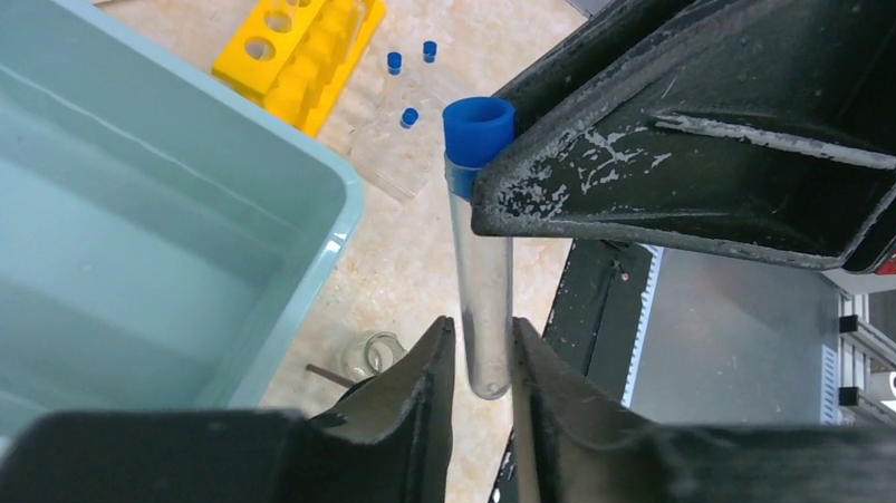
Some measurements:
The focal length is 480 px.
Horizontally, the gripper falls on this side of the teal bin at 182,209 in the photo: right
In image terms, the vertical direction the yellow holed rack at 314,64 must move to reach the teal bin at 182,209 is down.
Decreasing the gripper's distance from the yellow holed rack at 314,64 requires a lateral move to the left.
